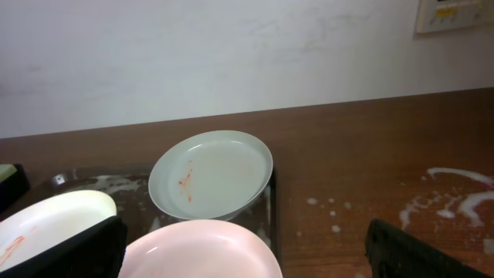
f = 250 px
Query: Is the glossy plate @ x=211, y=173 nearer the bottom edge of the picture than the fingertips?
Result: No
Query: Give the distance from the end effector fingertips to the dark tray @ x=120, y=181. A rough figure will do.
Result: 403 mm
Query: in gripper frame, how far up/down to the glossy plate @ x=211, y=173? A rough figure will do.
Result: Down: 145 mm
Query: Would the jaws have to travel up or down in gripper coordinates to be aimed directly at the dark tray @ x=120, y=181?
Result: Down
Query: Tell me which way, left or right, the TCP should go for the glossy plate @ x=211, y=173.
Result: Left
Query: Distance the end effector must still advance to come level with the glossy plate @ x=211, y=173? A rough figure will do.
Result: 267 mm
